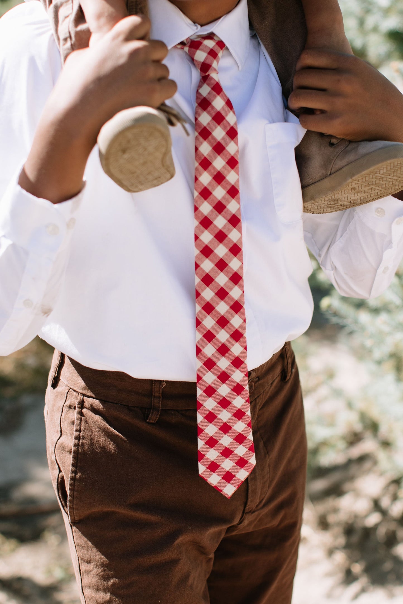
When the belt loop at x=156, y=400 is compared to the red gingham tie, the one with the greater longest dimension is the red gingham tie.
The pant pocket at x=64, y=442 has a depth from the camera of 100.9 centimeters.
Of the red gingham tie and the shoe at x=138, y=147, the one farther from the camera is the red gingham tie.
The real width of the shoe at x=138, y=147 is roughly 7.1 centimeters.
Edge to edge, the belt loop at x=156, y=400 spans 1.0 centimeters.
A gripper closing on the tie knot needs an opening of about 4.0 centimeters.
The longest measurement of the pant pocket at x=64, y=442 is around 16.5 centimeters.
